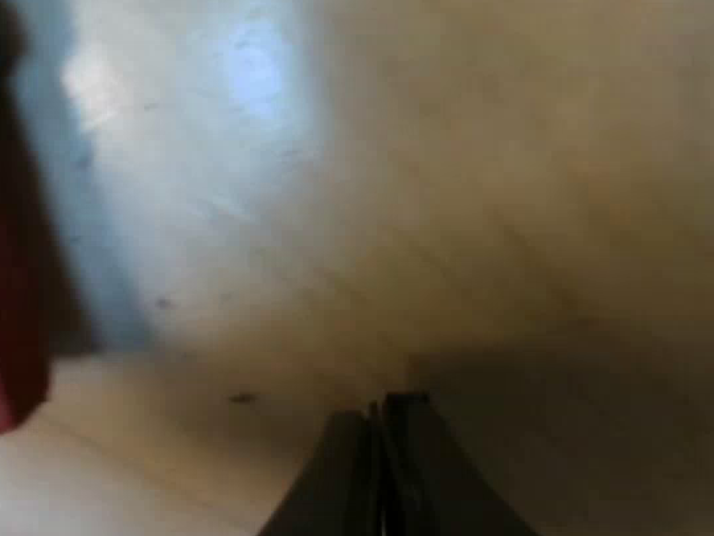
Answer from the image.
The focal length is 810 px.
<question>Out of point <470, 433> and point <512, 44>, which one is the farther away?</question>
<answer>Point <470, 433>, by depth.</answer>
<question>Tell me the distance from the camera to point <107, 324>.</question>
<answer>Estimated at 13.4 centimeters.</answer>
<question>Find the real distance, not the image one, between point <512, 44> and point <470, 433>.</question>
<answer>Roughly 6.4 centimeters in a straight line.</answer>
<question>Camera-to-point <331, 409> range?</question>
<answer>Approximately 13.8 centimeters.</answer>
<question>From this vantage point, how far off is point <407, 346>?</question>
<answer>Somewhere near 13.4 centimeters.</answer>
<question>Along the viewing direction, how far away is point <263, 144>?</question>
<answer>Its depth is about 12.3 centimeters.</answer>
<question>What depth does the camera see point <697, 364> at?</question>
<answer>13.3 centimeters, roughly.</answer>
<question>For the log: distance between point <697, 364> and point <407, 346>?</question>
<answer>Close to 4.8 centimeters.</answer>
